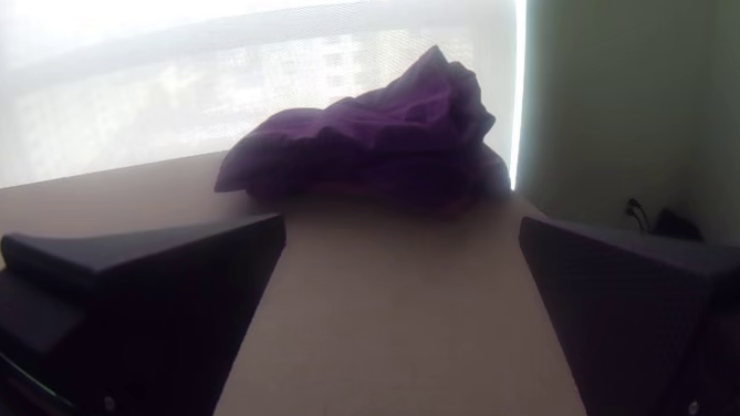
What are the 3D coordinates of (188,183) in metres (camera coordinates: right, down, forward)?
(-0.234, -0.022, 0.451)

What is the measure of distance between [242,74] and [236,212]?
1.378ft

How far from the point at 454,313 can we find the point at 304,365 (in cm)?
10.6

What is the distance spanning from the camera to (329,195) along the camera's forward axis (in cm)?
40.2

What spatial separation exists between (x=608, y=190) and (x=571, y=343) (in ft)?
3.940

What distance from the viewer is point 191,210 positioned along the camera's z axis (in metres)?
0.393

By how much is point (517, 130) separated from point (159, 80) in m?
0.812

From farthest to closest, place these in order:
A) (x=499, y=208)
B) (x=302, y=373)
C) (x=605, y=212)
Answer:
(x=605, y=212), (x=499, y=208), (x=302, y=373)

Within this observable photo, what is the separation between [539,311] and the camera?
24.1 centimetres

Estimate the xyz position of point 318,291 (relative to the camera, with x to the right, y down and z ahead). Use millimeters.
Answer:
(-40, 65, 285)

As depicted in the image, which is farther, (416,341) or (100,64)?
(100,64)

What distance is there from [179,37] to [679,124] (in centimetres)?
153.3

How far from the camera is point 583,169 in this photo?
973 mm

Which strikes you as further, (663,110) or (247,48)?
(663,110)

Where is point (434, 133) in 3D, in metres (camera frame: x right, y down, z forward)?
(0.054, -0.062, 0.310)

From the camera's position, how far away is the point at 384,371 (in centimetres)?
22.0

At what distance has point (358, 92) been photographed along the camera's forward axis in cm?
74.7

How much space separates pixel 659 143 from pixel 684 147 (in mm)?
199

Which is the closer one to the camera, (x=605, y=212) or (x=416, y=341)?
(x=416, y=341)

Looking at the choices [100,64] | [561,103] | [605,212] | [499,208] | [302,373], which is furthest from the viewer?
[605,212]

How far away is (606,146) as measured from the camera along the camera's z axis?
3.132ft

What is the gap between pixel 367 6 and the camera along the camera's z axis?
662mm

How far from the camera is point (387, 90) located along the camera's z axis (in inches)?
16.86
